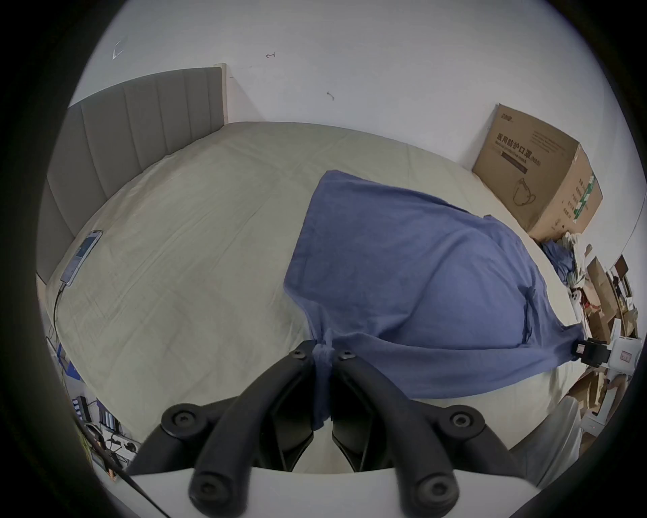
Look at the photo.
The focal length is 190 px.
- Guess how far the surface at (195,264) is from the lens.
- The surface at (195,264) sits about 21.9 cm away.
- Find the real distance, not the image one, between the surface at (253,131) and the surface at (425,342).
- Approximately 90.7 cm.
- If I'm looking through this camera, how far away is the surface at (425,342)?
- About 18.9 cm from the camera.
